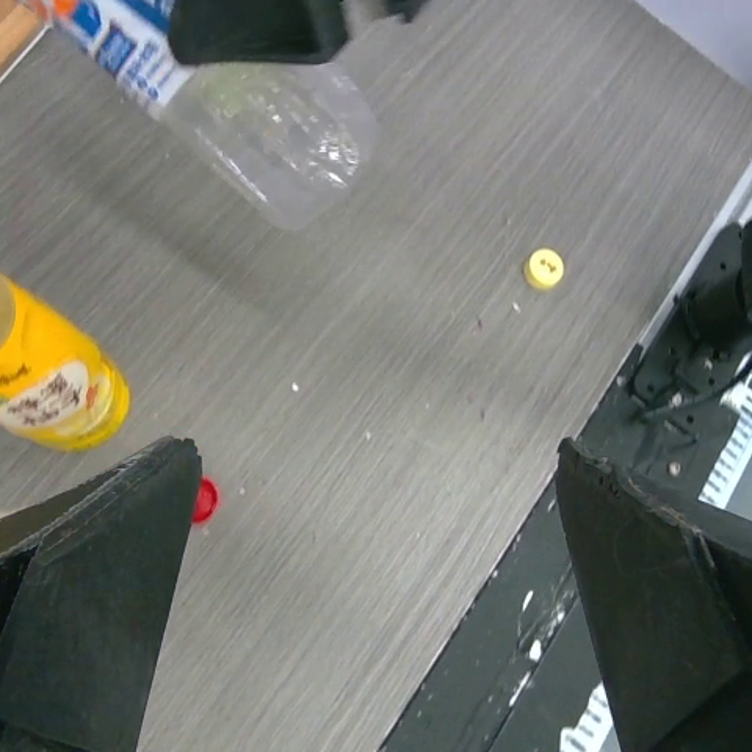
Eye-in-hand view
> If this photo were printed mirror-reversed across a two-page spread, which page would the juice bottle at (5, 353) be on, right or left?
right
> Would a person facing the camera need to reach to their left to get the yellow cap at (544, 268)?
yes
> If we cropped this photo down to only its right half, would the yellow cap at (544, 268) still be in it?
yes
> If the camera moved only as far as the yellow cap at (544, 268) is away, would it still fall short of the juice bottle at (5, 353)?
no
